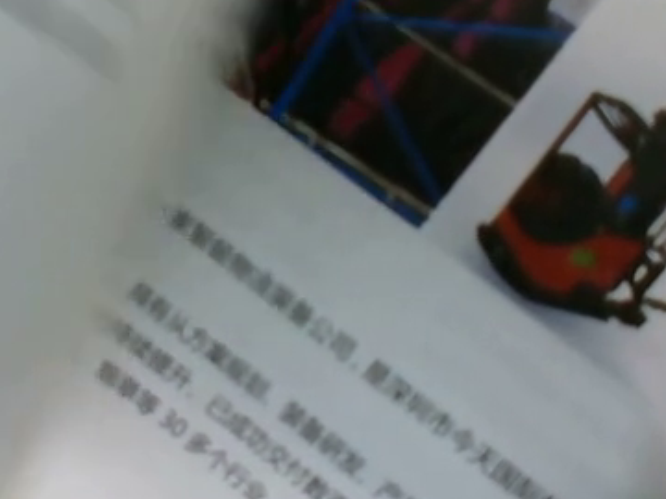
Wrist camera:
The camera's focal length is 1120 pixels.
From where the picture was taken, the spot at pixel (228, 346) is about 139 millimeters away.
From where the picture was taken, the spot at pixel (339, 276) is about 137 millimeters away.
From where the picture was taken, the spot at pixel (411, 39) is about 137 millimeters away.
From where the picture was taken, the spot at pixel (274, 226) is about 138 millimeters away.
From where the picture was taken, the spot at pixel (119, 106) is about 141 millimeters away.
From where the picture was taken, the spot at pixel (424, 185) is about 136 millimeters away.
